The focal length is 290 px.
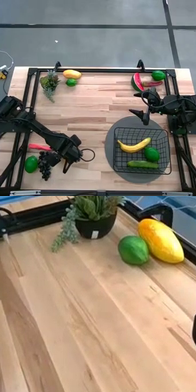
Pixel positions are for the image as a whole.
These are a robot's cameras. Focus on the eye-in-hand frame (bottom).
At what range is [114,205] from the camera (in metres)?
0.606

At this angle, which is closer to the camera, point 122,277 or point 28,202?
point 122,277

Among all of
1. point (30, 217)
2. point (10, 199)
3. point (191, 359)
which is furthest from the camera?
point (10, 199)

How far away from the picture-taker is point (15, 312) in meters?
0.478

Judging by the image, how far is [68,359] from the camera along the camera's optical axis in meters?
0.410

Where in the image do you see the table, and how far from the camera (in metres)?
(28, 330), 0.450 metres

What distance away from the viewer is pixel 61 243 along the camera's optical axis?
0.631 metres

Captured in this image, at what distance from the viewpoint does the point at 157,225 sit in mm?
576

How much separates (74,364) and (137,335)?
104 millimetres

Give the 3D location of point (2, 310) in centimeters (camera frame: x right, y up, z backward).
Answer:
(-16.6, -2.8, -48.3)

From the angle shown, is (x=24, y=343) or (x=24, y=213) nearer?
(x=24, y=343)

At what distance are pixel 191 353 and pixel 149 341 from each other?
0.058 meters

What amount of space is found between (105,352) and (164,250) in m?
0.241

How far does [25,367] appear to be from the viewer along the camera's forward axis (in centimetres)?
39.9

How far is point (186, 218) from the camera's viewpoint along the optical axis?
246.5 cm

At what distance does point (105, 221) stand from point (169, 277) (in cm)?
18.1

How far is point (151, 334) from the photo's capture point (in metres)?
0.443

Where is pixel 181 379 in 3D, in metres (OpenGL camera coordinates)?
(0.104, -0.109, -0.389)
